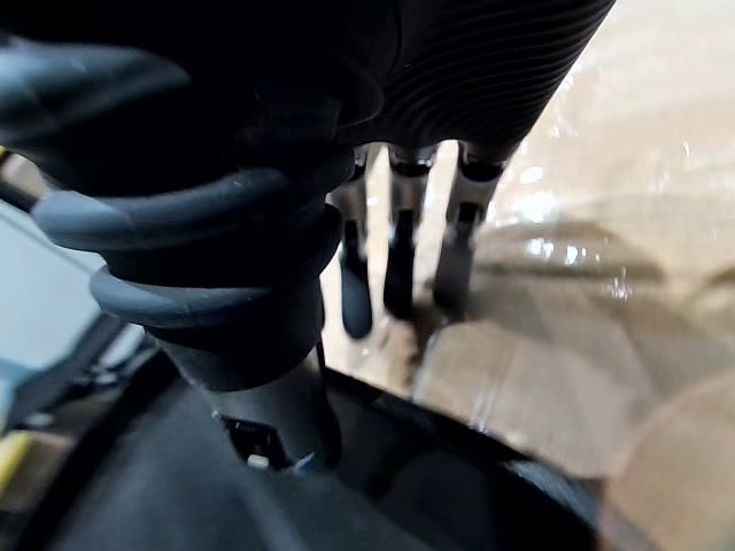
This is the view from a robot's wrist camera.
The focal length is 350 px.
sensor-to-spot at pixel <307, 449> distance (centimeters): 10.6
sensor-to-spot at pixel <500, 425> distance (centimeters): 16.0
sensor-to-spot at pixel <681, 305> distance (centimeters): 14.9
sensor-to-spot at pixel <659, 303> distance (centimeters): 15.4
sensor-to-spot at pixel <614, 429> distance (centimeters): 13.5
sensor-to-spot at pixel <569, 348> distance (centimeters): 16.2
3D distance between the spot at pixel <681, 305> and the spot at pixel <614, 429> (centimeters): 6.3
